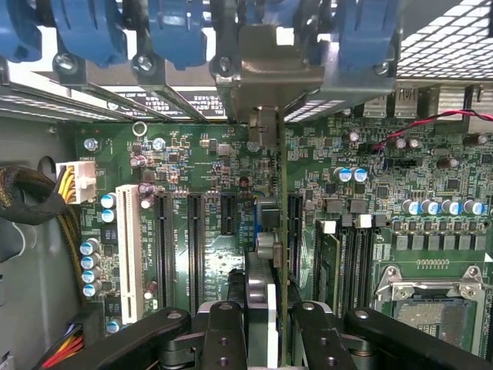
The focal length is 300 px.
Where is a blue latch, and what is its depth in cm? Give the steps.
Position in the image: (177, 30)
Edge pixels: (151, 35), (203, 33)
Span in pixels = sqrt((203 - 151)^2 + (35 - 33)^2) = 52 px
Real span: about 1.1 cm
Distance = focal length * real span / span in pixels = 300 * 1.1 / 52 = 6.3 cm
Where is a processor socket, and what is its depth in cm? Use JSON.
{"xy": [430, 307], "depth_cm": 20.2}
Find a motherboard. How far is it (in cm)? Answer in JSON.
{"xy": [200, 154], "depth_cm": 18.8}
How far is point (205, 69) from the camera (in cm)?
7.9
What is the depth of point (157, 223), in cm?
19.0
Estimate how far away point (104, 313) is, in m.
0.196
